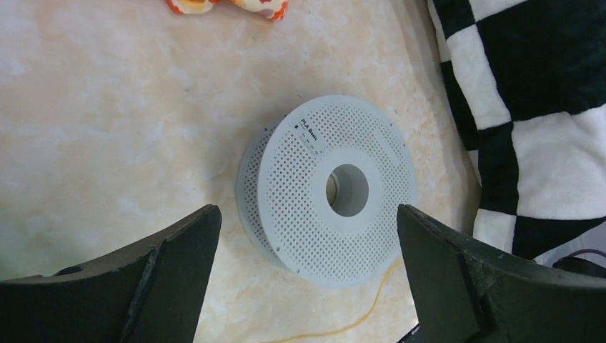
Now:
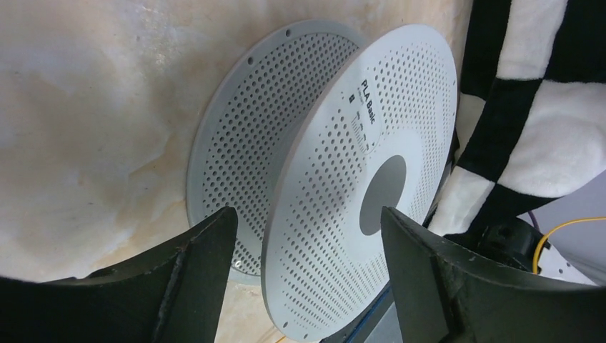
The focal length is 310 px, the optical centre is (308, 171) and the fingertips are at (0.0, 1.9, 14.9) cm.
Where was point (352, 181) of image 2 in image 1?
[310, 170]
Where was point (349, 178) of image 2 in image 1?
[307, 168]
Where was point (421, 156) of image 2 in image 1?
[376, 169]
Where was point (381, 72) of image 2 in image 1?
[313, 116]
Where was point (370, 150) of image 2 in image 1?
[319, 154]
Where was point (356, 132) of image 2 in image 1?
[305, 143]
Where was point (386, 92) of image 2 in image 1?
[322, 125]
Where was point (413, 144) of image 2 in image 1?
[362, 159]
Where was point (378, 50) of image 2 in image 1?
[309, 106]
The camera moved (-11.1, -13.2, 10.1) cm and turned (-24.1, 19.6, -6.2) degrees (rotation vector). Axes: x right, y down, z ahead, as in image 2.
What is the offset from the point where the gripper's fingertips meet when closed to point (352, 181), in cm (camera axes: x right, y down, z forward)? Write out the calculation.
Same point in image 1: (310, 170)
Lens distortion: small
With the camera's turn undone = (310, 170) rotated by (24.1, -19.6, 6.2) degrees = (201, 19)
Shift in y = 19 − 181 = -162 px
Pixels from centre = 19 − 171 = -152 px
Depth = (focal length × move down − pixels from centre × move ahead) / shift = (310 × (-13.2) − (-152) × 10.1) / (-162) = (-4092 − (-1535.2)) / (-162) = -2556.8 / (-162) = 15.8 cm
Right of the camera = (x − centre x) × depth / focal length = (352 − 308) × 15.8 / 310 = 2.2 cm
Down from the camera = (y − centre y) × depth / focal length = (181 − 171) × 15.8 / 310 = 0.5 cm
Offset = (right, down, depth) − fingertips = (2.2, 0.5, 15.8) − (0.0, 1.9, 14.9) = (2.2, -1.4, 0.9) cm
If I closed now, would that point be between the fingertips? no
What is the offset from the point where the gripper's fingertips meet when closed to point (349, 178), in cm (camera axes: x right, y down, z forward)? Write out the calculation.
Same point in image 1: (307, 168)
Lens distortion: small
With the camera's turn undone = (307, 168) rotated by (24.1, -19.6, 6.2) degrees = (197, 16)
Shift in y = 16 − 178 = -162 px
Pixels from centre = 16 − 171 = -155 px
Depth = (focal length × move down − pixels from centre × move ahead) / shift = (310 × (-13.2) − (-155) × 10.1) / (-162) = (-4092 − (-1565.5)) / (-162) = -2526.5 / (-162) = 15.6 cm
Right of the camera = (x − centre x) × depth / focal length = (349 − 308) × 15.6 / 310 = 2.1 cm
Down from the camera = (y − centre y) × depth / focal length = (178 − 171) × 15.6 / 310 = 0.4 cm
Offset = (right, down, depth) − fingertips = (2.1, 0.4, 15.6) − (0.0, 1.9, 14.9) = (2.1, -1.5, 0.7) cm
If I closed now, would that point be between the fingertips? no
